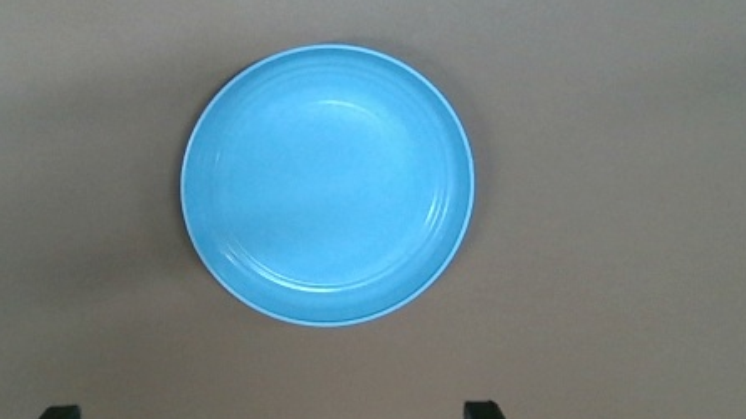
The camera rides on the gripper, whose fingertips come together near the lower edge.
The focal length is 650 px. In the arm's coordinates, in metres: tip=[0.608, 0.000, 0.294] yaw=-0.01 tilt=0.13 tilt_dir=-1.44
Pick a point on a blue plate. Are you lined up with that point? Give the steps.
Blue plate: pixel (326, 177)
Where the gripper would land: (289, 160)
Error right in the picture ≈ 0.025 m
Error up in the picture ≈ -0.013 m
Picture right, in the arm's axes = (cos(yaw), sin(yaw)) = (cos(-0.01), sin(-0.01)) = (1.000, -0.010)
Picture up, in the arm's axes = (-sin(yaw), cos(yaw)) = (0.010, 1.000)
Move = error right × picture right + error up × picture up = 0.025 × (1.000, -0.010) + (-0.013) × (0.010, 1.000) = (0.025, -0.013) m
New position = tip + move = (0.608, 0.000) + (0.025, -0.013) = (0.633, -0.013) m
Distance to move = √(0.025² + (-0.013)²) = 0.028 m
Lined up (within 0.02 m)? 0.028 ≥ 0.02, so no
